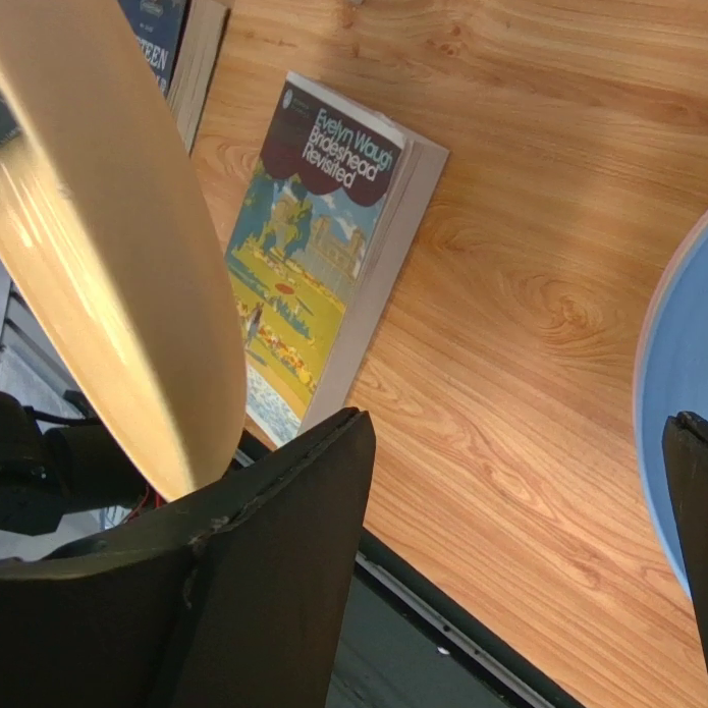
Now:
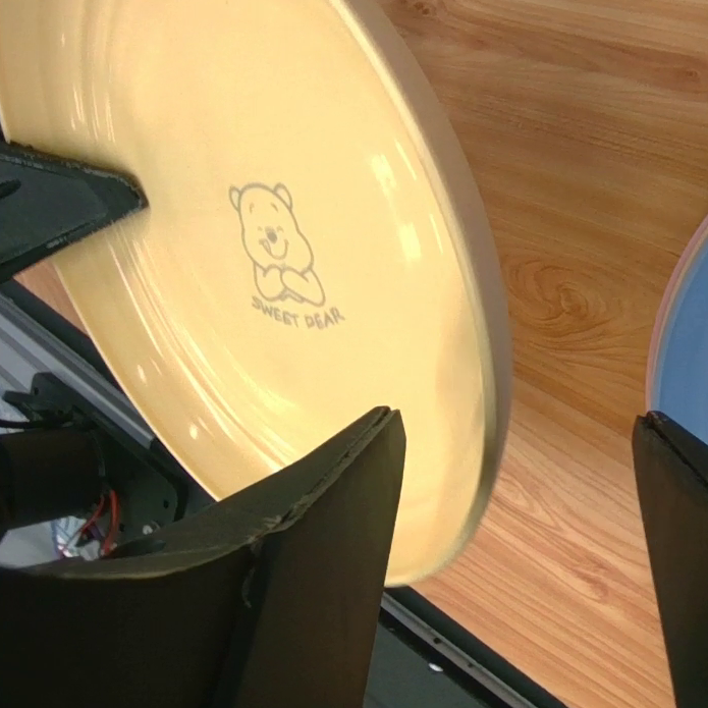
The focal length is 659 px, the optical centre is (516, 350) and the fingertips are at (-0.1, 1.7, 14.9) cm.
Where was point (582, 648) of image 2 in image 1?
[577, 633]
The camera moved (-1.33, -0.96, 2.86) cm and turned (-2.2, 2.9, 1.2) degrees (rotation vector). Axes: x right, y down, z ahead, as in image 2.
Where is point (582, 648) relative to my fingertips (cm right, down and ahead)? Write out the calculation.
In image 1: (577, 633)
Lens distortion: small
Corrected for the turn = (577, 633) rotated by (2.2, -2.9, -1.2) degrees = (548, 602)
Parallax in y = 602 − 648 = -46 px
Pixels from centre = 602 − 350 = 252 px
Depth = (focal length × move down − pixels from centre × move ahead) ÷ parallax = (659 × (-0.96) − 252 × 2.86) ÷ (-46) = (-632.64 − 720.72) ÷ (-46) = -1353.36 ÷ (-46) = 29.4 cm
Right of the camera = (x − centre x) × depth ÷ focal length = (582 − 516) × 29.4 ÷ 659 = 2.9 cm
Down from the camera = (y − centre y) × depth ÷ focal length = (648 − 350) × 29.4 ÷ 659 = 13.3 cm
Offset = (right, down, depth) − fingertips = (2.9, 13.3, 29.4) − (-0.1, 1.7, 14.9) = (3.0, 11.6, 14.5) cm
Between the fingers? no
